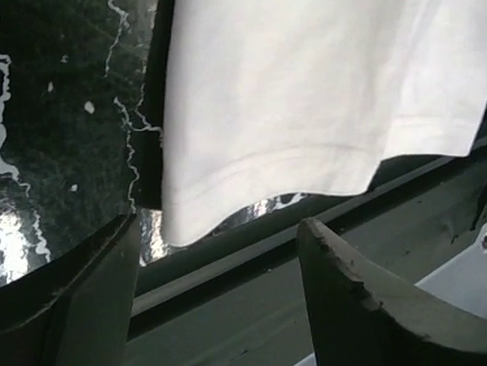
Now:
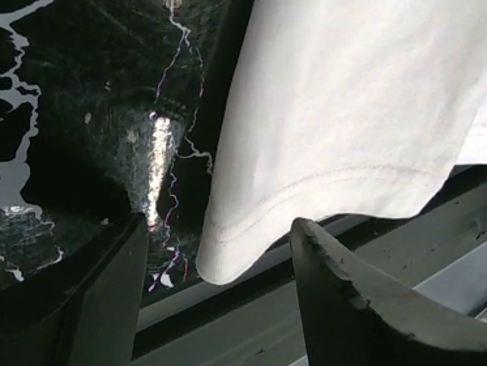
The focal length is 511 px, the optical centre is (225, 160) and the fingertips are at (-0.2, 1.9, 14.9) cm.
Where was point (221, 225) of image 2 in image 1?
[175, 187]
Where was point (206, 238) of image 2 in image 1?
[165, 204]
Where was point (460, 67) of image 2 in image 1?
[370, 47]
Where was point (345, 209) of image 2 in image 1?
[297, 188]
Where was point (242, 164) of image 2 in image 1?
[187, 133]
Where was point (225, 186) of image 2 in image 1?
[174, 153]
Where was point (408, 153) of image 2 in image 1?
[342, 131]
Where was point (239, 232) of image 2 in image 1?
[193, 196]
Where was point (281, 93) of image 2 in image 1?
[214, 69]
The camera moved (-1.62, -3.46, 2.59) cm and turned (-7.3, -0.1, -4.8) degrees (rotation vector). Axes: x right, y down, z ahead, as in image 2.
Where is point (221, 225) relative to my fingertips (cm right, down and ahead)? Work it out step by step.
Match in image 1: (175, 187)
Lens distortion: small
Corrected for the turn = (175, 187) rotated by (7.3, 0.1, 4.8) degrees = (176, 118)
Parallax in y = 118 − 225 = -107 px
Pixels from centre = 118 − 160 = -42 px
Depth = (focal length × move down − pixels from centre × move ahead) / parallax = (511 × (-3.46) − (-42) × 2.59) / (-107) = (-1768.06 − (-108.78)) / (-107) = -1659.28 / (-107) = 15.5 cm
Right of the camera = (x − centre x) × depth / focal length = (221 − 225) × 15.5 / 511 = -0.1 cm
Down from the camera = (y − centre y) × depth / focal length = (225 − 160) × 15.5 / 511 = 2.0 cm
From the fingertips = (right, down, depth) − fingertips = (-0.1, 2.0, 15.5) − (-0.2, 1.9, 14.9) = (0.1, 0.1, 0.6) cm
Would closing now pinch that exact spot? yes
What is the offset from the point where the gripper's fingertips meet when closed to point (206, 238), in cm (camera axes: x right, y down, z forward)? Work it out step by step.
Match in image 1: (165, 204)
Lens distortion: small
Corrected for the turn = (165, 204) rotated by (7.3, 0.1, 4.8) degrees = (165, 134)
Parallax in y = 134 − 238 = -104 px
Pixels from centre = 134 − 160 = -26 px
Depth = (focal length × move down − pixels from centre × move ahead) / parallax = (511 × (-3.46) − (-26) × 2.59) / (-104) = (-1768.06 − (-67.34)) / (-104) = -1700.72 / (-104) = 16.4 cm
Right of the camera = (x − centre x) × depth / focal length = (206 − 225) × 16.4 / 511 = -0.6 cm
Down from the camera = (y − centre y) × depth / focal length = (238 − 160) × 16.4 / 511 = 2.5 cm
From the fingertips = (right, down, depth) − fingertips = (-0.6, 2.5, 16.4) − (-0.2, 1.9, 14.9) = (-0.4, 0.6, 1.5) cm
Would closing now pinch that exact spot? maybe
